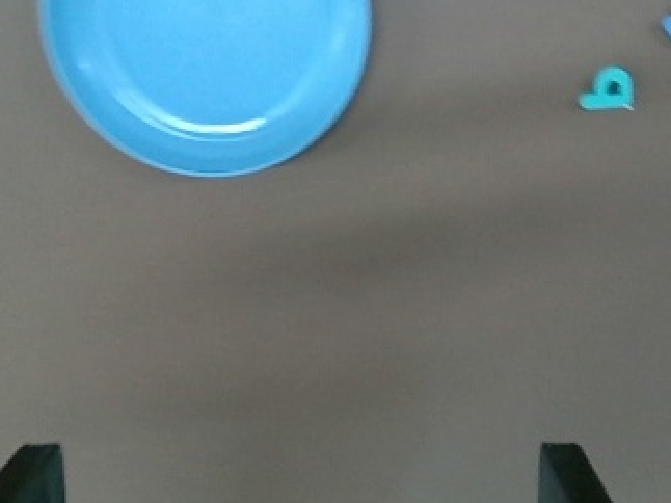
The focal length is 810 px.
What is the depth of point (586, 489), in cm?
12.9
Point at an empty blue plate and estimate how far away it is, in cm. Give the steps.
Pixel: (206, 9)
Edge pixels: (40, 12), (372, 12)
Size in pixels = 372 - 40 = 332 px
Physical size ≈ 20.0 cm
Depth = focal length · physical size / size in pixels = 810 · 20.0 / 332 = 48.8 cm
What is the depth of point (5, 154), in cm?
53.3
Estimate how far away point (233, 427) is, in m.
0.585
